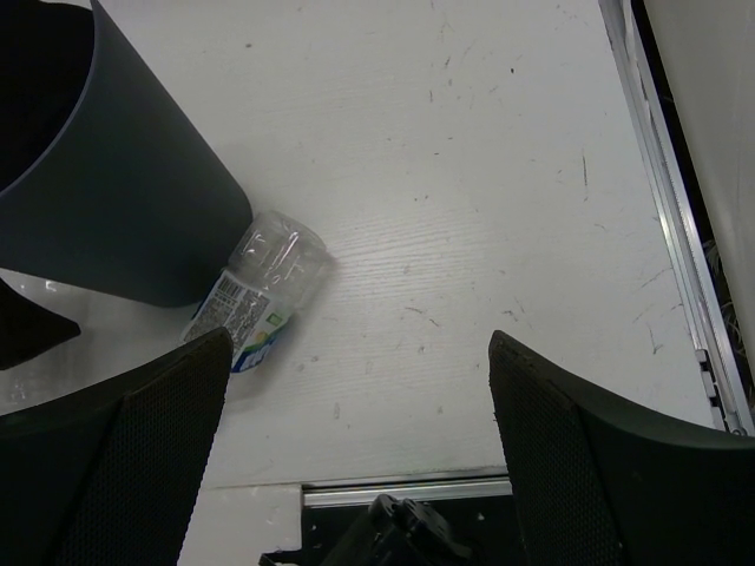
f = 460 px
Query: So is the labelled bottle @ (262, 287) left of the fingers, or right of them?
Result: left
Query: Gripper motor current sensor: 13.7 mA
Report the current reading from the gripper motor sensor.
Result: The gripper motor current reads 13.7 mA.
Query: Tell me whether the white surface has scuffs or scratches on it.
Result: Yes, it has dark marks.
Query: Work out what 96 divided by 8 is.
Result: 96 divided by 8 is 12.
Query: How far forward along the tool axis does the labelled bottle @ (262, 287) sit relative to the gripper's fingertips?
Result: 170 mm
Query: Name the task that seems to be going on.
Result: Putting plastic bottles in a bin.
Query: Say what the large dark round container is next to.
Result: The dark container is next to a clear plastic bottle lying on its side.
